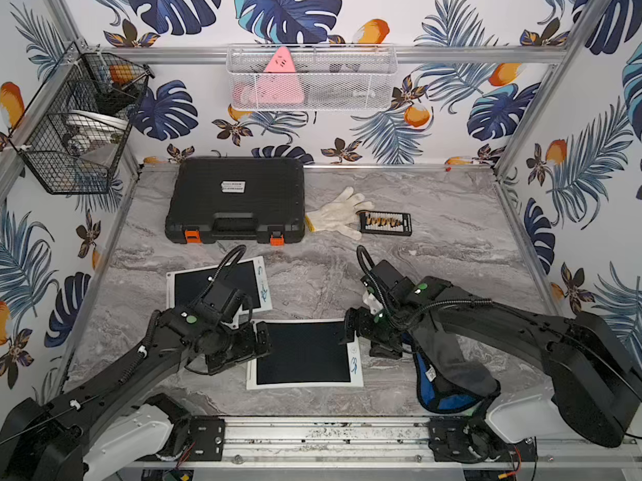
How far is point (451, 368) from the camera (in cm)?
82.2
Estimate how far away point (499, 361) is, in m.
0.86
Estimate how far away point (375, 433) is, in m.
0.77
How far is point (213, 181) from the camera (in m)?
1.10
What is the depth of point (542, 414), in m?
0.53
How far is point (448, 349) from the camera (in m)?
0.84
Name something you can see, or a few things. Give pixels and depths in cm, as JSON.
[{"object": "black screwdriver bit box", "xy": [400, 224], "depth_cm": 108.1}, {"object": "white knit work glove", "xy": [341, 214], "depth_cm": 112.1}, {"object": "black plastic tool case", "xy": [230, 199], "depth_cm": 108.2}]
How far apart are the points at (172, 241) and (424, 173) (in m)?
0.80
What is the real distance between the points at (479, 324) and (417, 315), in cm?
10.4
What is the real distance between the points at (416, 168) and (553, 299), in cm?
54.0
